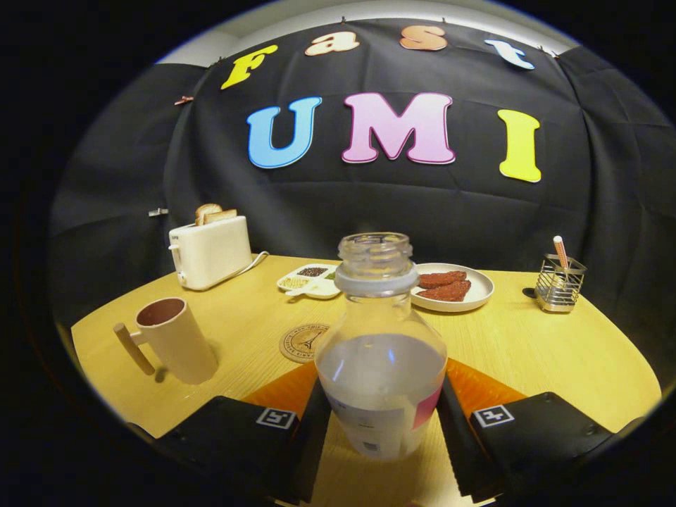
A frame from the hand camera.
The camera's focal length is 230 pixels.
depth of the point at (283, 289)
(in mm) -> Looks like 453 millimetres.
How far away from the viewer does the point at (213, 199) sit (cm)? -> Its depth is about 84.5 centimetres.
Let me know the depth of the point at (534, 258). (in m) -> The point at (534, 258) sits about 0.543 metres away.
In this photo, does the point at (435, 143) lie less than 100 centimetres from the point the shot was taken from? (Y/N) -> Y.
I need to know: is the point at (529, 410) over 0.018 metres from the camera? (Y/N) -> Y.
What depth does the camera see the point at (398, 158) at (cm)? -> I'd say 60.6 centimetres.
